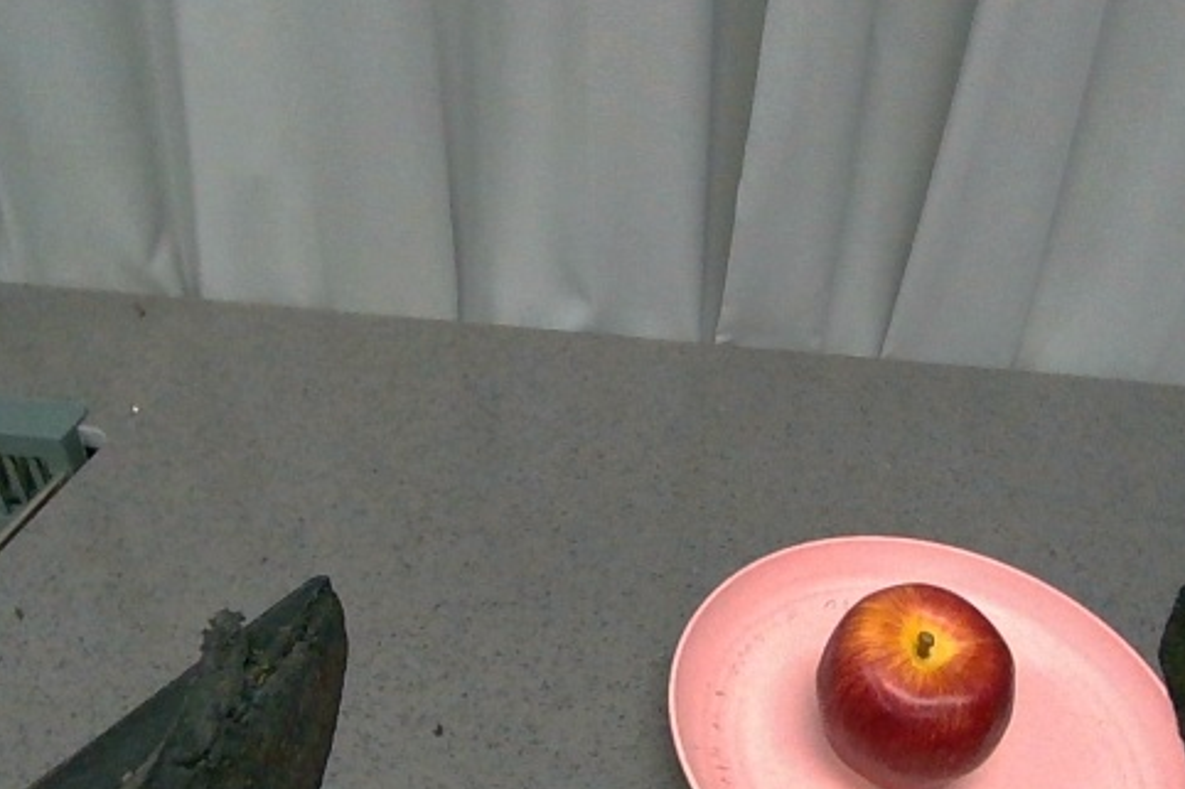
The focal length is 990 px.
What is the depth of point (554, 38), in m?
0.63
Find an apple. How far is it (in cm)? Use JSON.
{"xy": [915, 679], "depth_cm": 37.9}
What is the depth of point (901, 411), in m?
0.68
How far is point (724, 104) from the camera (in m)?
0.66
